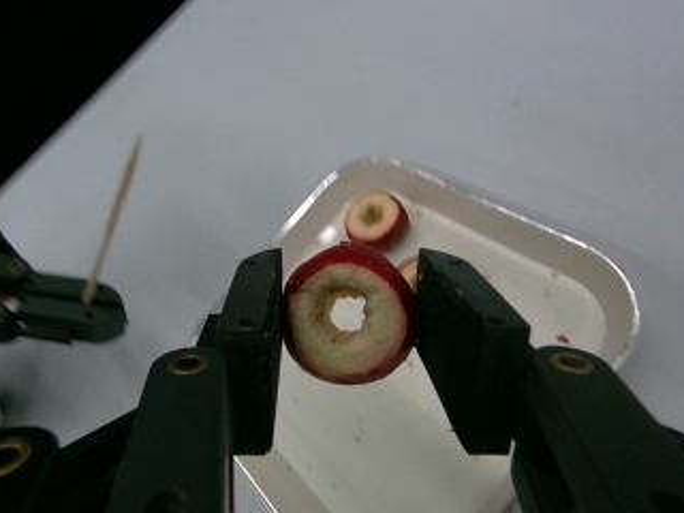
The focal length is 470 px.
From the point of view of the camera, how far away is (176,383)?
0.205ft

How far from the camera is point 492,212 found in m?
0.199

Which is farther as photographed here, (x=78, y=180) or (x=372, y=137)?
(x=78, y=180)

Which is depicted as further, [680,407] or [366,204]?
[366,204]

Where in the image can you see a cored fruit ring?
(349, 315)

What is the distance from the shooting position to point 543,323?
18.3cm

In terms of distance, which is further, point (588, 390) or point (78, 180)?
point (78, 180)

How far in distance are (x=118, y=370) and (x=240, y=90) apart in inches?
8.72

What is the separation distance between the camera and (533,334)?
183mm

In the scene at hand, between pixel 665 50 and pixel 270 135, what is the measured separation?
0.216 meters

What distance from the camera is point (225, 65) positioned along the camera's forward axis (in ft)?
1.250

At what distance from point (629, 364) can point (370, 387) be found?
0.309 ft

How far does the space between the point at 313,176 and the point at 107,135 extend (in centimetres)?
24.3

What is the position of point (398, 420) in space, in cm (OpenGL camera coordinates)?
(2.2, -6.5, -18.6)

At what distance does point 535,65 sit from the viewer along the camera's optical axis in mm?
250

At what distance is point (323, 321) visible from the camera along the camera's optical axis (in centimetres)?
8.5

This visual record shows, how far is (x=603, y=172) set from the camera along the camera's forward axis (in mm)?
207

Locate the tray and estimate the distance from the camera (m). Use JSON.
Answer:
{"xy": [608, 289], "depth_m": 0.172}

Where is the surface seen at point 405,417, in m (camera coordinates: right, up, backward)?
(0.025, -0.064, -0.186)
